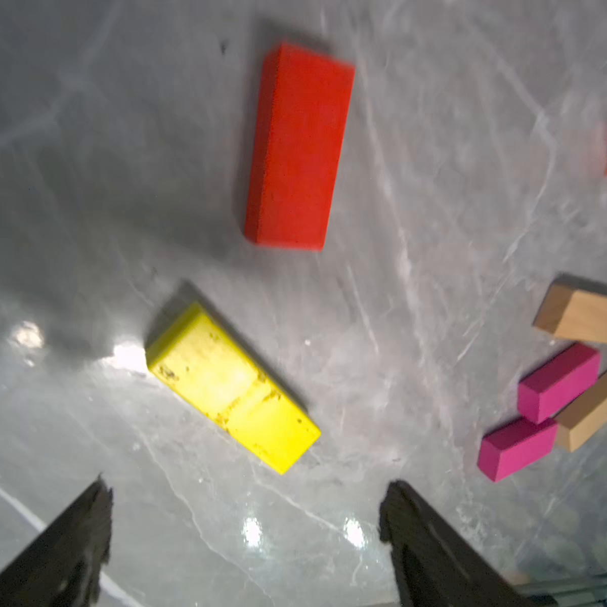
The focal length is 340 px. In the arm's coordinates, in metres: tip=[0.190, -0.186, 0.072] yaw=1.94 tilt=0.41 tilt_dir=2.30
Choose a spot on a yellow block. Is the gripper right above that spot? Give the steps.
Yellow block: at (195, 359)
Going straight down, the gripper lands at: (210, 401)
Gap right in the image ≈ -0.004 m
Gap up in the image ≈ 0.019 m
Image right, in the arm's axes = (cos(yaw), sin(yaw)) = (cos(1.94), sin(1.94)) = (-0.361, 0.933)
Image up, in the arm's axes = (-sin(yaw), cos(yaw)) = (-0.933, -0.361)
Move = gap right * image right + gap up * image up = -0.004 * (-0.361, 0.933) + 0.019 * (-0.933, -0.361) = (-0.016, -0.011) m
Goal = tip + move = (0.190, -0.186) + (-0.016, -0.011) = (0.174, -0.197) m
Length of the move = sqrt((-0.016)^2 + (-0.011)^2) = 0.019 m
Lined up (within 0.02 m)? 0.019 < 0.02, so yes
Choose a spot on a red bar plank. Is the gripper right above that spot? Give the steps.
Red bar plank: at (306, 83)
Going straight down, the gripper lands at: (210, 401)
Gap right in the image ≈ 0.036 m
Gap up in the image ≈ 0.107 m
Image right, in the arm's axes = (cos(yaw), sin(yaw)) = (cos(1.94), sin(1.94)) = (-0.361, 0.933)
Image up, in the arm's axes = (-sin(yaw), cos(yaw)) = (-0.933, -0.361)
Move = gap right * image right + gap up * image up = 0.036 * (-0.361, 0.933) + 0.107 * (-0.933, -0.361) = (-0.113, -0.005) m
Goal = tip + move = (0.190, -0.186) + (-0.113, -0.005) = (0.077, -0.191) m
Length of the move = sqrt((-0.113)^2 + (-0.005)^2) = 0.113 m
Lined up (within 0.02 m)? 0.113 >= 0.02, so no
